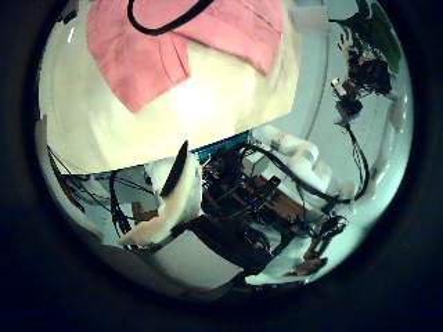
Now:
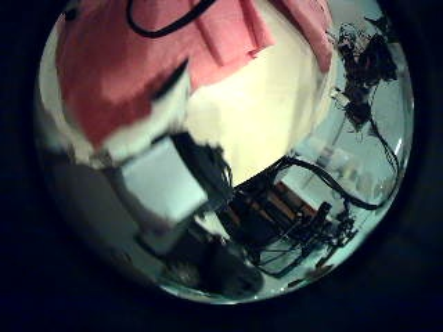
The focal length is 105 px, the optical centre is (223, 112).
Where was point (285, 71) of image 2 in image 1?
[214, 79]
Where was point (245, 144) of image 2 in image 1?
[192, 117]
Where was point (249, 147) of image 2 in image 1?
[196, 120]
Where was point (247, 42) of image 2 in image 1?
[181, 74]
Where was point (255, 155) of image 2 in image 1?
[202, 127]
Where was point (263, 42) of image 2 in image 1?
[187, 73]
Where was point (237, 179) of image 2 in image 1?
[193, 142]
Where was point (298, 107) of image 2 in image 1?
[234, 100]
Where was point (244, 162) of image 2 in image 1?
[195, 130]
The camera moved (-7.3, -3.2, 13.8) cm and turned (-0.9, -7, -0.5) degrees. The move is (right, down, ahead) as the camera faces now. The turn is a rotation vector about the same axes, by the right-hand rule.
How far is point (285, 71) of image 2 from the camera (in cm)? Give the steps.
Match in image 1: (214, 79)
Lens distortion: too large to triangulate
Depth ≈ 12.1 cm
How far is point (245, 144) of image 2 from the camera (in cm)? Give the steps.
Match in image 1: (192, 117)
Lens distortion: small
With the camera's turn undone = (192, 117) rotated by (0.9, 7, 0.5) degrees = (206, 115)
Disparity in x = 206 − 245 = -39 px
Pixels from centre = 206 − 223 = -17 px
Depth = (focal length × move right − pixels from centre × move ahead) / disparity = (105 × (-7.3) − (-17) × 13.8) / (-39) = (-766.5 − (-234.6)) / (-39) = -531.9 / (-39) = 13.6 cm
